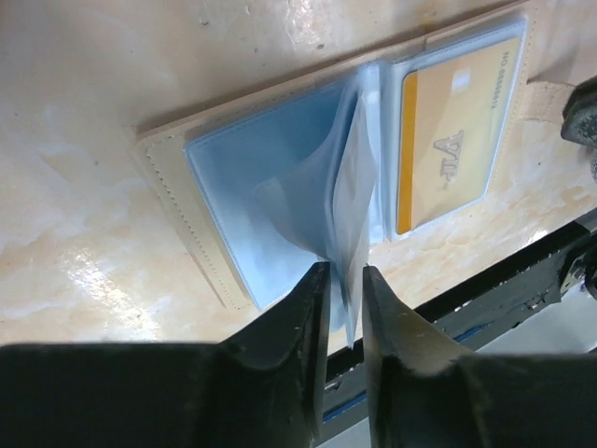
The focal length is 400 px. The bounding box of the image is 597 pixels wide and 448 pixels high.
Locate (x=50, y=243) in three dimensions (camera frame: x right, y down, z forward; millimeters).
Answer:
(-79, 6, 138)

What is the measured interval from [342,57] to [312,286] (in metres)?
0.08

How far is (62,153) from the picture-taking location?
0.393 feet

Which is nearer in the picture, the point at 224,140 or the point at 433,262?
the point at 224,140

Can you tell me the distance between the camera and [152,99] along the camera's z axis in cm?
11.9

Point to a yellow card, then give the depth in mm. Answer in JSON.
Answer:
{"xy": [450, 131], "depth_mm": 164}

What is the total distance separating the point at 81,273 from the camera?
0.15 metres

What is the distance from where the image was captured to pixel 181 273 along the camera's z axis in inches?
6.69

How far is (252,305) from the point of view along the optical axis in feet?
0.68

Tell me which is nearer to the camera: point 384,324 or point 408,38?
point 384,324

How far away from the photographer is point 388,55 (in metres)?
0.14

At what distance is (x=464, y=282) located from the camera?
31.3 centimetres

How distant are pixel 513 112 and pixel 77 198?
0.19 meters

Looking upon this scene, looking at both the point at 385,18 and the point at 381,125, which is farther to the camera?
the point at 381,125

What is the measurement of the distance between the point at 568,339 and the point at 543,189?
1.611ft

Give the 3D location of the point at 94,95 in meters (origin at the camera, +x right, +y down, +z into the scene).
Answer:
(-0.054, -0.034, 0.113)

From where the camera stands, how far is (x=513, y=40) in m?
0.15

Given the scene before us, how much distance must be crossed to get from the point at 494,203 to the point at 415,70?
0.444 ft
